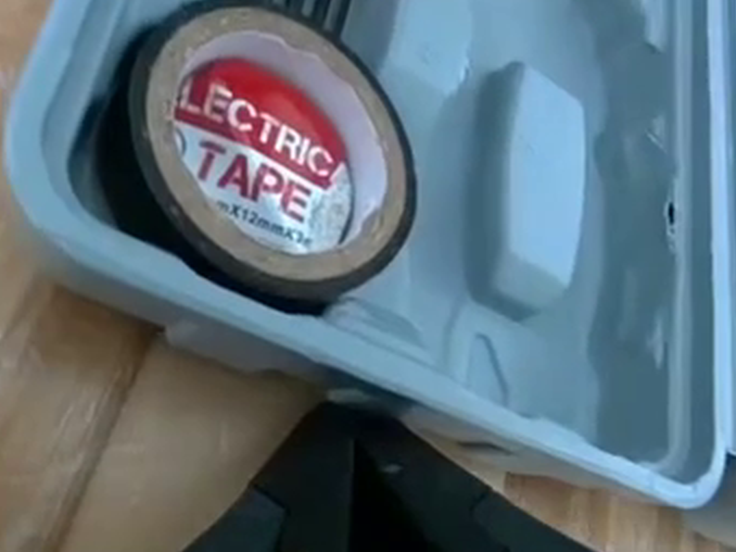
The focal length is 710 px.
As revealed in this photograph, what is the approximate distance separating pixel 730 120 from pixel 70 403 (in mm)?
145

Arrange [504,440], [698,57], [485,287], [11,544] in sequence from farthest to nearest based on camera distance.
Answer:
[698,57] > [485,287] > [504,440] > [11,544]

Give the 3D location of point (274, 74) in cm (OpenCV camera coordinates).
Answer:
(-1.3, -2.8, 9.8)

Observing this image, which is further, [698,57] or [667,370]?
[698,57]

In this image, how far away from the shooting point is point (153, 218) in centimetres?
8.2

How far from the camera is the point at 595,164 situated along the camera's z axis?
0.151 metres

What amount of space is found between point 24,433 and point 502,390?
0.075 meters

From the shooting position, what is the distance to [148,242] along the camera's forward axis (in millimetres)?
84

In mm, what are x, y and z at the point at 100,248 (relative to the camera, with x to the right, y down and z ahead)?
(-29, -3, 73)

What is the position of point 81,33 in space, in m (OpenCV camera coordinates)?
(-0.034, -0.029, 0.082)

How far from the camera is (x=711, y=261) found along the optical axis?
0.136 meters

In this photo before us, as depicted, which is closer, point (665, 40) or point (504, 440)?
point (504, 440)

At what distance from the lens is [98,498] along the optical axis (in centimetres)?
7.8

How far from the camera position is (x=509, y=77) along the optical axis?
5.39 inches

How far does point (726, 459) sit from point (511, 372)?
46 mm

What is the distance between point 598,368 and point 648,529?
3.4 cm

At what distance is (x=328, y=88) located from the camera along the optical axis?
0.333 ft

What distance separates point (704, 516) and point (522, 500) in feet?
0.142

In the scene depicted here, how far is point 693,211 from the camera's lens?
14.4 cm

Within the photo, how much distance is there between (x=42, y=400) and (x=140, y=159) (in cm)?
3.0

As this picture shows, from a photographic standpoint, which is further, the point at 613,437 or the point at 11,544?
the point at 613,437

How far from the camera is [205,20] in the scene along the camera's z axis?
3.62 inches

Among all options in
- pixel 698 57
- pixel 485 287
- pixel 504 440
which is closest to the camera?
pixel 504 440
